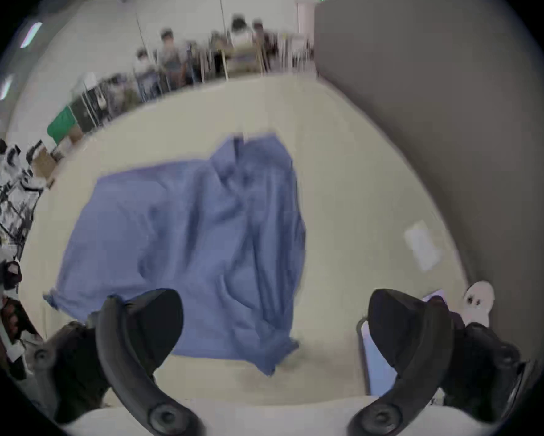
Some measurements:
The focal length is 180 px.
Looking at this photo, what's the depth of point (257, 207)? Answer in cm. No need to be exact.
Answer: 36cm
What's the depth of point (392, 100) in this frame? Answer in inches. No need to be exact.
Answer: 12in
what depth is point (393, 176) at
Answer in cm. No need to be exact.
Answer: 39cm
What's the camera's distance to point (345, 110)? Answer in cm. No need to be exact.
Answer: 59cm
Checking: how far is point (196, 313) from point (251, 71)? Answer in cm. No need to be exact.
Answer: 286cm
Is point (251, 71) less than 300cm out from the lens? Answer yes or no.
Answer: yes
